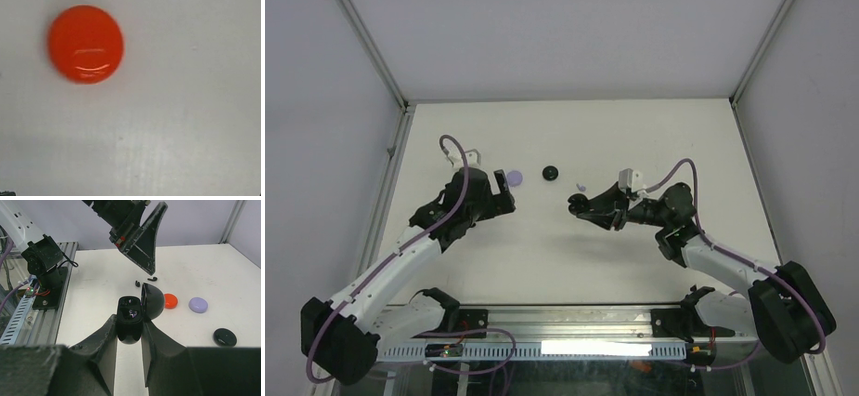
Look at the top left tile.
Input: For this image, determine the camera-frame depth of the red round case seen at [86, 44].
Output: ~25.5 cm
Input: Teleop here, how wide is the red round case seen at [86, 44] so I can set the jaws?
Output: ~4.9 cm
